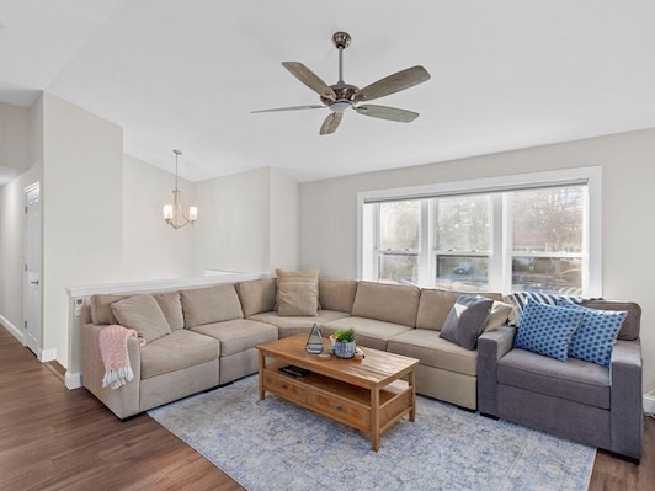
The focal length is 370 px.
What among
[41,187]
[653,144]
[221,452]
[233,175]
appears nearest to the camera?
[221,452]

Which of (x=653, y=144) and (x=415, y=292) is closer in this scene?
(x=653, y=144)

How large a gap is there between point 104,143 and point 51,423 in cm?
317

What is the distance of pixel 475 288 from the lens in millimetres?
4276

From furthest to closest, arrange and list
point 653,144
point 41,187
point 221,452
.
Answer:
point 41,187
point 653,144
point 221,452

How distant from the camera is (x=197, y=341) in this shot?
3327 mm

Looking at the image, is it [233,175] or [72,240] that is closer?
[72,240]

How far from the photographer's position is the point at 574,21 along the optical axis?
221 centimetres

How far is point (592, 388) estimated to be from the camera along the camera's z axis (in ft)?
8.50

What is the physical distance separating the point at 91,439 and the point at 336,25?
10.8 ft

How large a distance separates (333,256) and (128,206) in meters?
3.39

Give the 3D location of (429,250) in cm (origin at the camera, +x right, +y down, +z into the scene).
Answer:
(125, 6, 466)

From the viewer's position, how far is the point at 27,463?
7.28 ft

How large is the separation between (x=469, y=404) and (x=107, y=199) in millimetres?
4531

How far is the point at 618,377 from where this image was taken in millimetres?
2507

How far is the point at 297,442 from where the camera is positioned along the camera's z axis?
2.56 meters

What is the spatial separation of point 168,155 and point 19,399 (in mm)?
3607

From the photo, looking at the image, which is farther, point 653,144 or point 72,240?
point 72,240

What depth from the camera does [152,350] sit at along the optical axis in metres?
2.98

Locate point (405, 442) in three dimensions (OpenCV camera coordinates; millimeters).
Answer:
(539, 1372, 2605)

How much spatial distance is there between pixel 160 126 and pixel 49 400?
3125 mm

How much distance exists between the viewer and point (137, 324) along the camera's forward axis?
3141mm

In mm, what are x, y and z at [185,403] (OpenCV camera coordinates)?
(-1227, 1356, 3114)
